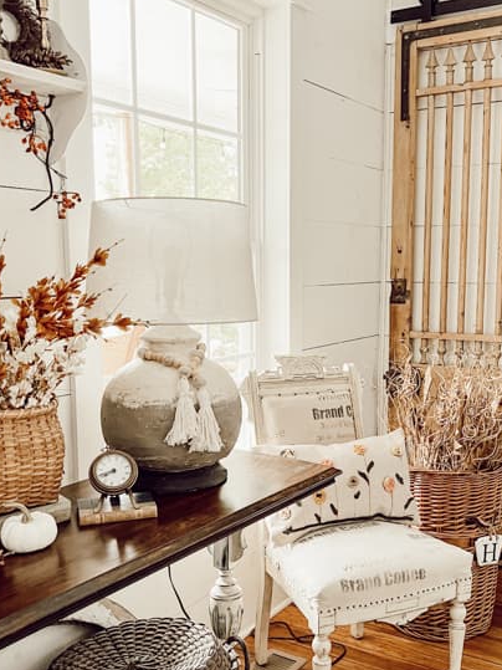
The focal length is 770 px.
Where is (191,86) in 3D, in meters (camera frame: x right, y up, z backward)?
(-0.18, 0.77, -2.42)

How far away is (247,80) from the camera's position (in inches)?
106

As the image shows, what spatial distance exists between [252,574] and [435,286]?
4.90ft

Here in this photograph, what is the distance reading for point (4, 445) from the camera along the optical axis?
54.3 inches

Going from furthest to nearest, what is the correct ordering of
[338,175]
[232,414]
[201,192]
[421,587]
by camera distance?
[338,175]
[201,192]
[421,587]
[232,414]

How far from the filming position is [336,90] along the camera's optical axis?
297 cm

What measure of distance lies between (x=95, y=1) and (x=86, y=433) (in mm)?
1118

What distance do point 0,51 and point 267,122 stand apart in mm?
1351

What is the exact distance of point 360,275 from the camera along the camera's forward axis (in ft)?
10.7

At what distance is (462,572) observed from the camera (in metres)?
2.17

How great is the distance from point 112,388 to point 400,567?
37.9 inches

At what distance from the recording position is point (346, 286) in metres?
3.13

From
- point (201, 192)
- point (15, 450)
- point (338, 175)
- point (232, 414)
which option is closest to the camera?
point (15, 450)

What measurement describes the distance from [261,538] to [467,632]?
78cm

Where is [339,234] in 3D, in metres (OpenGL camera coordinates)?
(0.35, 0.40, -3.05)

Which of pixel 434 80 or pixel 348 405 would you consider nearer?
pixel 348 405

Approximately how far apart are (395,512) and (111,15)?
5.36 ft

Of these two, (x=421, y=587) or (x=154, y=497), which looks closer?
(x=154, y=497)

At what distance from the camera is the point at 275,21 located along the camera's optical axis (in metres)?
2.66

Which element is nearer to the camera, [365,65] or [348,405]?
[348,405]

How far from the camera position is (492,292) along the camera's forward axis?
10.7 ft

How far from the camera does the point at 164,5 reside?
90.3 inches

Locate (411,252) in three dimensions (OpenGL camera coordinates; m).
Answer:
(0.70, 0.36, -3.38)
